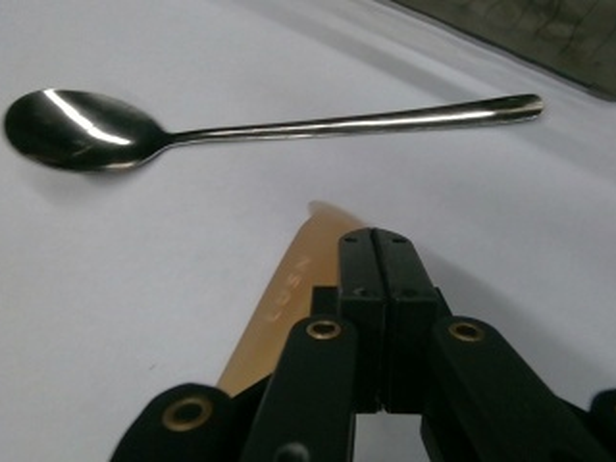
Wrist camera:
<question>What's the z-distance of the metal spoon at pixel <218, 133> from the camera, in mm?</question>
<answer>155 mm</answer>
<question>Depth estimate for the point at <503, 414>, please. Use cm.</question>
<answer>4.9 cm</answer>
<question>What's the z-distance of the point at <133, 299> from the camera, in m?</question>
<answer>0.134 m</answer>
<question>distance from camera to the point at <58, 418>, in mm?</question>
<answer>123 mm</answer>
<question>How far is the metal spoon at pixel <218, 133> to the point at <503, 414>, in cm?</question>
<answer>13.3 cm</answer>
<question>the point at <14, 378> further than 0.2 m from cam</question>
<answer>no</answer>
